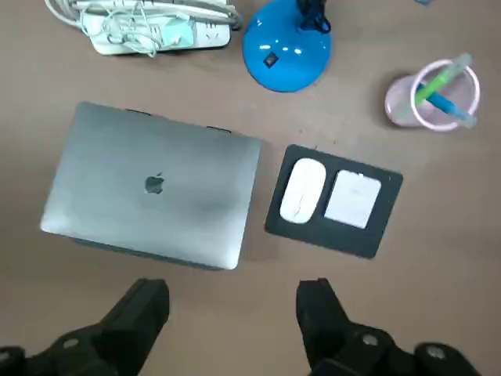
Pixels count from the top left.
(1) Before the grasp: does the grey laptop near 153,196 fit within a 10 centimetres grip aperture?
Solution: Nope.
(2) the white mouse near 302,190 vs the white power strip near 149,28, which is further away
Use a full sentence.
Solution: Depth comparison of the white mouse near 302,190 and the white power strip near 149,28: the farther is the white mouse.
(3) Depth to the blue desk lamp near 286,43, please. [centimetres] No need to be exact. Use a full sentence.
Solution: The camera is separated from the blue desk lamp near 286,43 by 46 centimetres.
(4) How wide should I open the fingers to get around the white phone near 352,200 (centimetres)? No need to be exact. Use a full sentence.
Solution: The white phone near 352,200 is approximately 8 centimetres in width.
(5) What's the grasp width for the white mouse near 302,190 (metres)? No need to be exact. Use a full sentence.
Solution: The width across the white mouse near 302,190 works out to 0.06 metres.
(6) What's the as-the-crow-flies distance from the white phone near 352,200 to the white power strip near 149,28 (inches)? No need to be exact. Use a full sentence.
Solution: From the white phone near 352,200 to the white power strip near 149,28 it is 16 inches.
